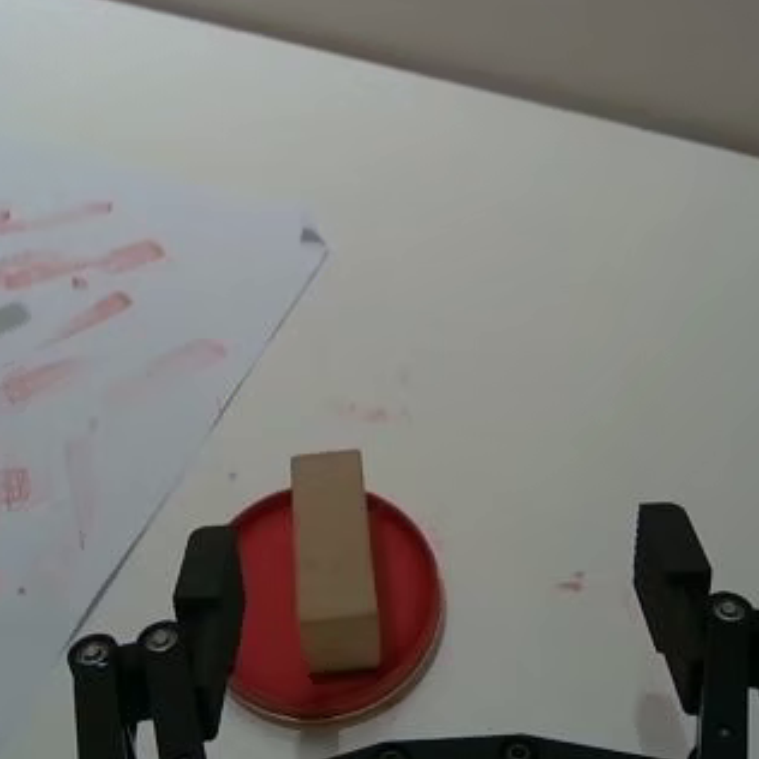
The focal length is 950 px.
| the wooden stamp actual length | 5.4 centimetres |
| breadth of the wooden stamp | 1.8 centimetres |
